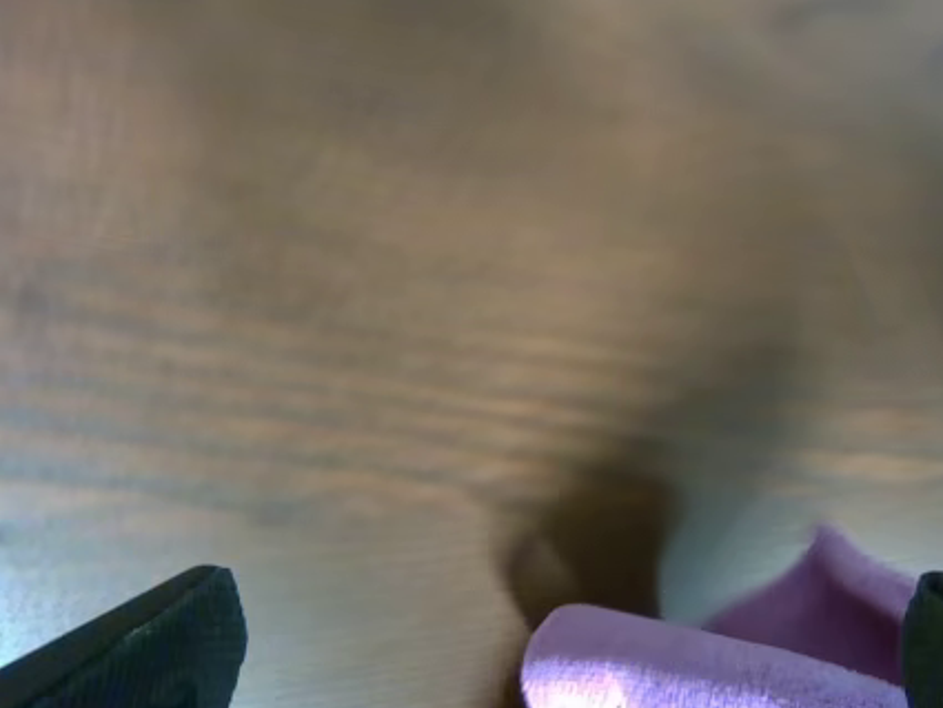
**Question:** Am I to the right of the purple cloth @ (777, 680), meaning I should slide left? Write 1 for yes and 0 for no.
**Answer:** 0

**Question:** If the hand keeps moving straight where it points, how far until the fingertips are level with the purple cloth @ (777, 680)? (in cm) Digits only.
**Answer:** 6.6

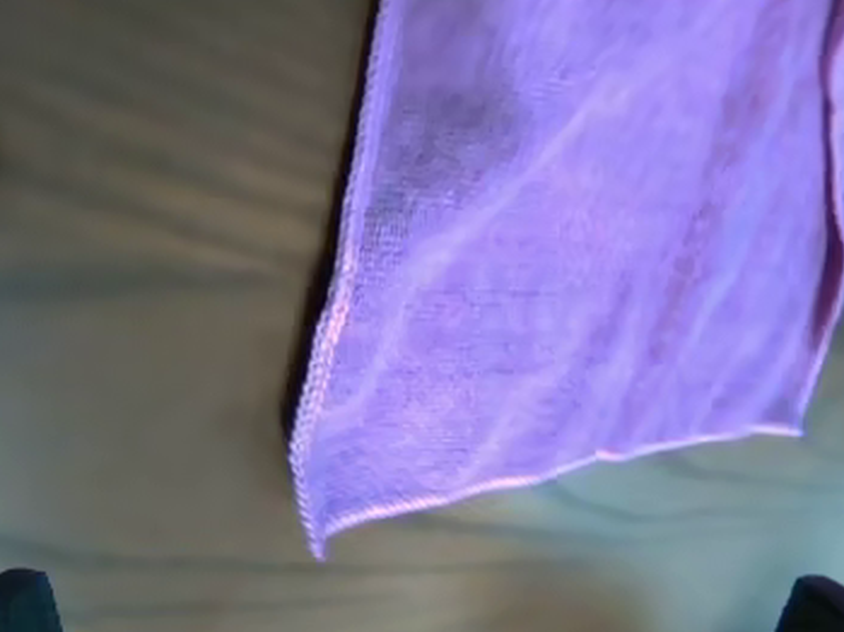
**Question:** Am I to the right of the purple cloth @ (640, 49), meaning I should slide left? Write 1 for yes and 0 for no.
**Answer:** 0

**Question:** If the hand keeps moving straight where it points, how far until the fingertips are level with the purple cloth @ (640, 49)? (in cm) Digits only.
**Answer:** 15.1

